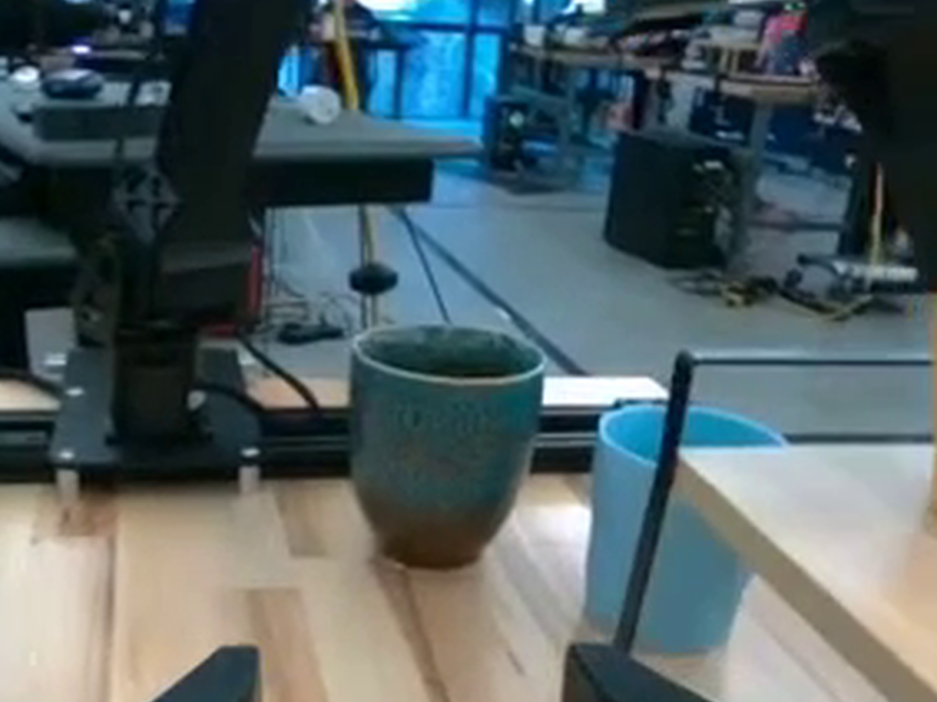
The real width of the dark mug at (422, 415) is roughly nine centimetres.
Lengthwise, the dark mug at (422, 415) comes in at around thirteen centimetres.
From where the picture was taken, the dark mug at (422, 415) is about fifty-two centimetres away.
